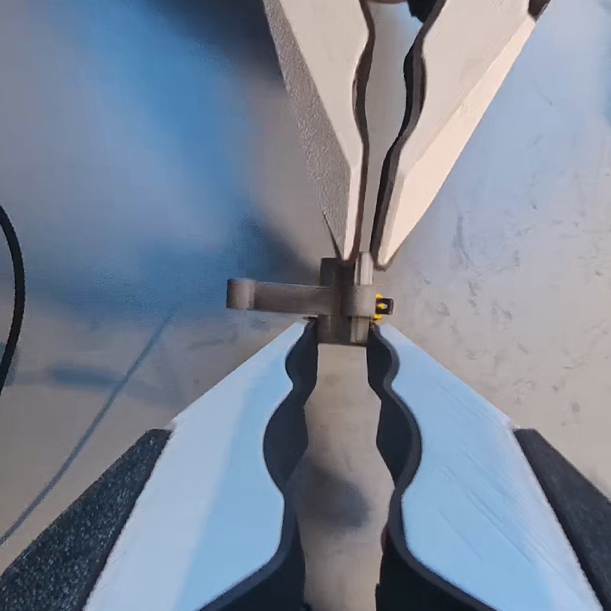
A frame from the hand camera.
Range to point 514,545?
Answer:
Roughly 3 inches
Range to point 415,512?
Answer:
Roughly 3 inches
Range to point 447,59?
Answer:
Roughly 5 inches
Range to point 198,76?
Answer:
Roughly 8 inches
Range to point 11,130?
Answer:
Roughly 8 inches
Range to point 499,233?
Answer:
Roughly 8 inches
